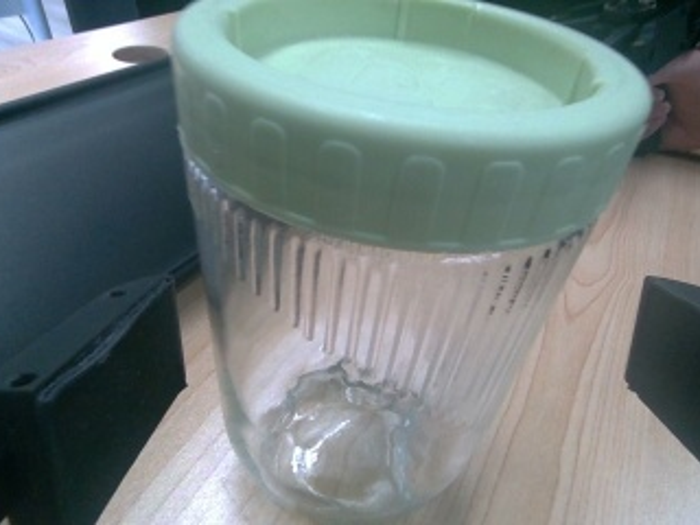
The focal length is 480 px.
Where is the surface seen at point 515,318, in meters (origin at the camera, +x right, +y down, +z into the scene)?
(0.029, 0.010, 0.083)

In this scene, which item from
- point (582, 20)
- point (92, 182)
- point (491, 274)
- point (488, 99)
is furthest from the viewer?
point (582, 20)

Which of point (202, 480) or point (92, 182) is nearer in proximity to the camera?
point (202, 480)

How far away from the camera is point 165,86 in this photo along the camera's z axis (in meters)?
0.369

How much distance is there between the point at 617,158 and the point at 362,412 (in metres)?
0.066

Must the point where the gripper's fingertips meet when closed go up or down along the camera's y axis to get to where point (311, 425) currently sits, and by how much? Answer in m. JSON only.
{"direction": "down", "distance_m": 0.028}

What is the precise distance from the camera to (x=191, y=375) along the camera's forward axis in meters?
0.194

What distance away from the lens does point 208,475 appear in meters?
0.164

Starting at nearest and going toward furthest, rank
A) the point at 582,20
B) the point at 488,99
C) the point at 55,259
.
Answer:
the point at 488,99 → the point at 55,259 → the point at 582,20

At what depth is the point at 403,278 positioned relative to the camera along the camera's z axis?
70 millimetres

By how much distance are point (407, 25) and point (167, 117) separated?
0.265 meters

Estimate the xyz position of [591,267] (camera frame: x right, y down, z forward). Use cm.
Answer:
(13.4, 0.3, 25.9)

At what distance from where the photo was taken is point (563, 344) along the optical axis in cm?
21.6

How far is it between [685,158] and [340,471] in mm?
397

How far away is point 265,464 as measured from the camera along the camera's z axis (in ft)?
0.404

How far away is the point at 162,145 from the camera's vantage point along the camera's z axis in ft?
0.991

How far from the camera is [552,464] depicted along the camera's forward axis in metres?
0.173

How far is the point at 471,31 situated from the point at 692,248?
0.252 metres

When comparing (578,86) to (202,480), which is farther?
(202,480)

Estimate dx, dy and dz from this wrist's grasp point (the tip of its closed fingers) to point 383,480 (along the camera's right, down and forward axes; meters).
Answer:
(-0.004, 0.047, 0.005)

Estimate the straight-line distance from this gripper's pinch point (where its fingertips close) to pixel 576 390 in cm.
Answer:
12.8

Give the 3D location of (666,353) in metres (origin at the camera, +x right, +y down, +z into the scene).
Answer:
(0.056, 0.016, 0.082)

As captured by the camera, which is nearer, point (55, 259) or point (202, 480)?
point (202, 480)

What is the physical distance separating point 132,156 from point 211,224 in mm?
243

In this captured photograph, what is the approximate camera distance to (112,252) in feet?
0.740

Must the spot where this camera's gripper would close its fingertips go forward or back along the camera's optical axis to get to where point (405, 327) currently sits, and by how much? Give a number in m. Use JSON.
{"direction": "back", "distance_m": 0.035}

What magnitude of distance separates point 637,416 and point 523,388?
0.152 ft
